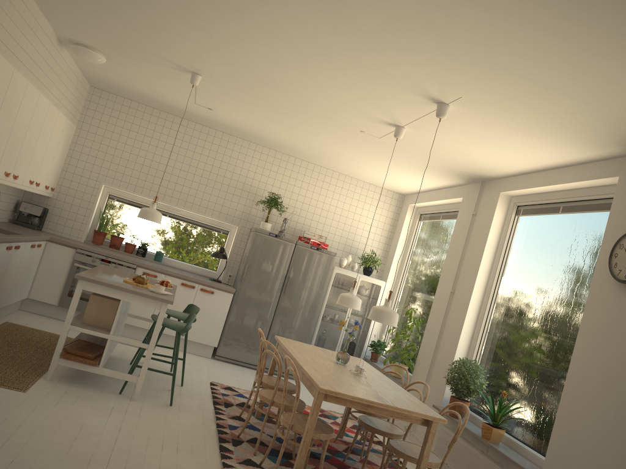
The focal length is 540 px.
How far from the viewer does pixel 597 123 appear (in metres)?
3.56

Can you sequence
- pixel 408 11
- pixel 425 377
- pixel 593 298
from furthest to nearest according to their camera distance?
pixel 425 377 → pixel 593 298 → pixel 408 11

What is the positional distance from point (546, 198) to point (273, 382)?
2.97 m

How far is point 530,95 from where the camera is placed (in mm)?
3445

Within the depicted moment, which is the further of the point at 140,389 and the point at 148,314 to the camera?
the point at 148,314

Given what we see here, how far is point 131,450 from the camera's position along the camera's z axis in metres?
3.47

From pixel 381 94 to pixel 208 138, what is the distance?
12.2 feet

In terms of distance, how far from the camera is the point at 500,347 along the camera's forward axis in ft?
16.4

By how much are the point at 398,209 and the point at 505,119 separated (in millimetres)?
4044

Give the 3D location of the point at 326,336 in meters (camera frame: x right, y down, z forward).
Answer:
(0.18, 1.42, 7.25)

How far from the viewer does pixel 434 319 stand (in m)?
6.00

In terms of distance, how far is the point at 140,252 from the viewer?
7.17 meters

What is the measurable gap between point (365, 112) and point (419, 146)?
833mm

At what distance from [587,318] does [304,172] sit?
4.57 meters

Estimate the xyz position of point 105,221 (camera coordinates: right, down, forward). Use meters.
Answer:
(-2.72, -0.11, 7.10)

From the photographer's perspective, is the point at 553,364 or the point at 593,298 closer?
the point at 593,298

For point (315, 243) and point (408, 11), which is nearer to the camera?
point (408, 11)

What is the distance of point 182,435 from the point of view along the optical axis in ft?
13.1

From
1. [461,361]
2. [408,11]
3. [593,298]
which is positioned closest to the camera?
[408,11]

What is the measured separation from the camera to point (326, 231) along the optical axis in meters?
7.73

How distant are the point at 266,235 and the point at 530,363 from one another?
3.62 m

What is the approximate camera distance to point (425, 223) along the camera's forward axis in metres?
7.45

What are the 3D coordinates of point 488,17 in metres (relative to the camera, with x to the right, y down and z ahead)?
(0.88, -1.07, 2.71)
